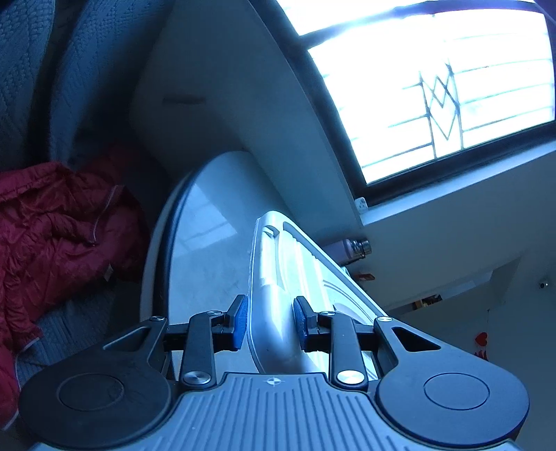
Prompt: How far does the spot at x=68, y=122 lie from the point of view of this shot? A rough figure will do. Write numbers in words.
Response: three hundred fifty-seven millimetres

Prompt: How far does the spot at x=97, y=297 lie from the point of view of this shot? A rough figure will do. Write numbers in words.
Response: four hundred sixty-six millimetres

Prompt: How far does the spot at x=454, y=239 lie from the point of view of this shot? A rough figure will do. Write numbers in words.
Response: one thousand sixty-three millimetres

